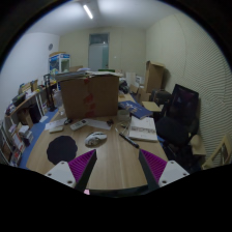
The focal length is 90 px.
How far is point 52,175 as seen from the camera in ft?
0.192

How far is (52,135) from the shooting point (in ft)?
1.617

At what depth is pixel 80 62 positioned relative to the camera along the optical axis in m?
3.225

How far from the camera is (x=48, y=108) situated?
232.9cm

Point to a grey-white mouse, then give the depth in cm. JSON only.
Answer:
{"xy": [95, 138], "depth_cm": 46.5}

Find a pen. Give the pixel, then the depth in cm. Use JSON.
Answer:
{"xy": [126, 140], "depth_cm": 49.6}

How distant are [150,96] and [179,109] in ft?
3.044

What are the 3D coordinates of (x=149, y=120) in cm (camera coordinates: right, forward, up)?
(25.0, 64.5, -3.6)

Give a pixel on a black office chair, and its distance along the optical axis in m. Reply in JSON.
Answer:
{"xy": [179, 112], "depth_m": 1.097}

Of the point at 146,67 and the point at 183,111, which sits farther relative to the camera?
the point at 146,67

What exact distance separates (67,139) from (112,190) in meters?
0.381

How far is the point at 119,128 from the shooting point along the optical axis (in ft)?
1.958

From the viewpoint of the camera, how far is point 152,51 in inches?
93.54

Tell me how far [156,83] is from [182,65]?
2.857 feet

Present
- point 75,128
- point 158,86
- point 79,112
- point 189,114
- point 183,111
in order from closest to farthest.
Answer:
point 75,128 → point 79,112 → point 189,114 → point 183,111 → point 158,86

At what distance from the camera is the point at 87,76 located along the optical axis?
55.3 centimetres

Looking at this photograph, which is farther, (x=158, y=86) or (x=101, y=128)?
(x=158, y=86)

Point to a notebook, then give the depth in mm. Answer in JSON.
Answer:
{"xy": [142, 128], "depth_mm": 562}

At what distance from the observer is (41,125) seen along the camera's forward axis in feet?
5.301

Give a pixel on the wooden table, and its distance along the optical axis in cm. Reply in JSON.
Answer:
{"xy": [112, 166], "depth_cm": 35.9}

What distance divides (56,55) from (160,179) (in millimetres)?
4082

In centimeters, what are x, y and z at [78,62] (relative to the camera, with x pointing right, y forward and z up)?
(-166.3, 321.0, 232.6)

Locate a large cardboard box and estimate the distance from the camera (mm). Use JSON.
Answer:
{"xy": [90, 95], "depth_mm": 598}
